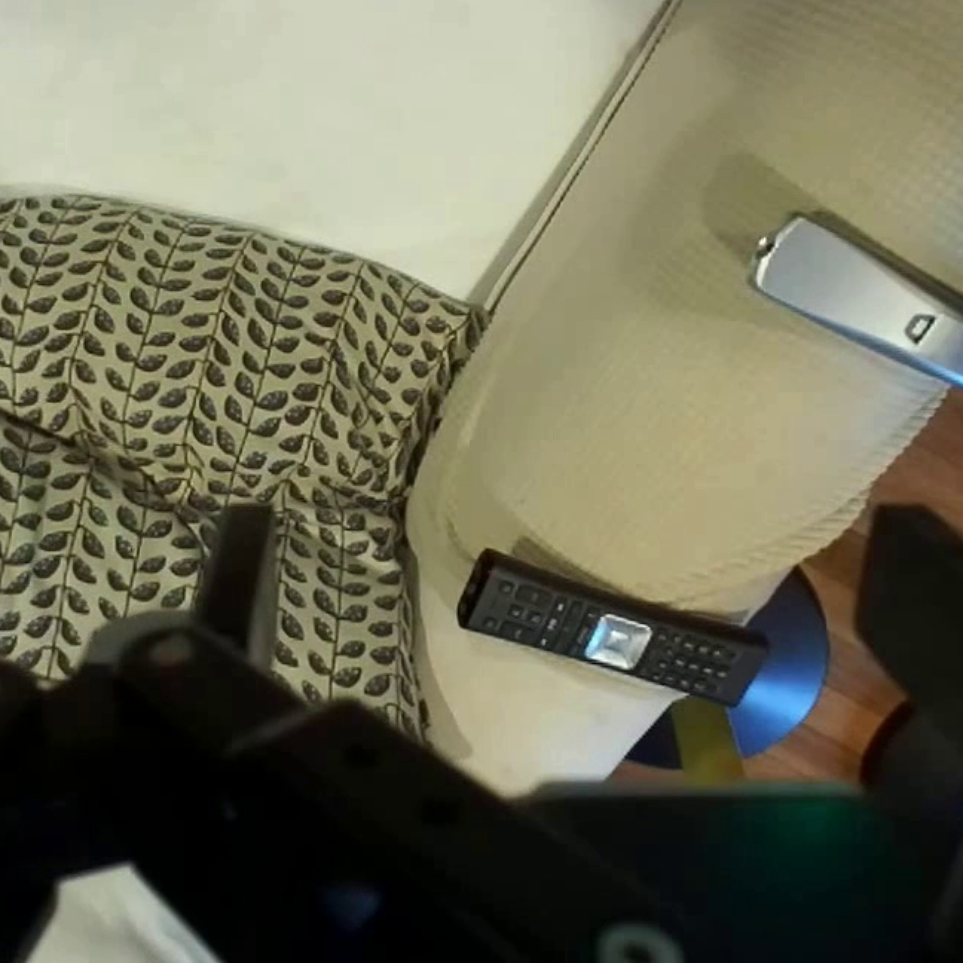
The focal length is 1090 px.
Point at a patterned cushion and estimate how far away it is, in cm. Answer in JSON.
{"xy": [149, 366], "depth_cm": 73.6}
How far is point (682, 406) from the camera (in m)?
0.64
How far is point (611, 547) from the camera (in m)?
0.67
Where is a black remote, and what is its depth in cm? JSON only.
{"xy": [532, 608], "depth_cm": 64.9}
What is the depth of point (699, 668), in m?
0.67
